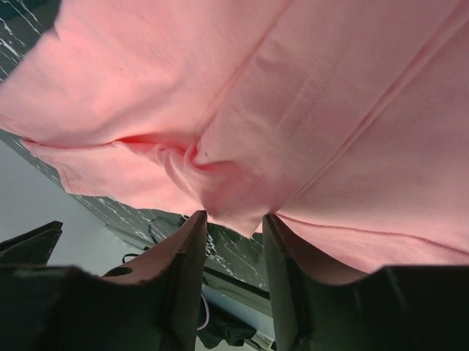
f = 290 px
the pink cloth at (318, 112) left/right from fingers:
Right by 3.2 cm
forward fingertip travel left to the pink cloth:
0.6 cm
